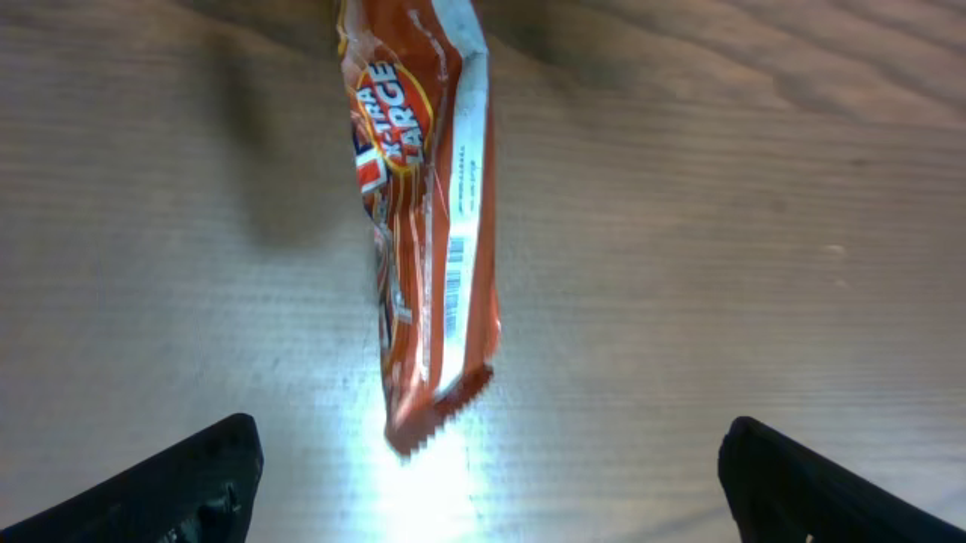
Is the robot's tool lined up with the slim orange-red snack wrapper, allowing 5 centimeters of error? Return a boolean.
false

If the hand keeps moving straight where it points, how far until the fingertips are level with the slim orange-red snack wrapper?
7.2 centimeters

